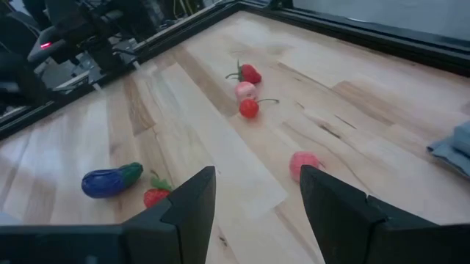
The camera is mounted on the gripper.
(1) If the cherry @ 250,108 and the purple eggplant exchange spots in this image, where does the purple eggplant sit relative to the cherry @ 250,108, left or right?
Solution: Right.
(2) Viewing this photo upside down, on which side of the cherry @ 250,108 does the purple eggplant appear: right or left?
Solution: Right.
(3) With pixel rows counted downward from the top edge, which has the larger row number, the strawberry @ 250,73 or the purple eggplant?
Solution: The purple eggplant.
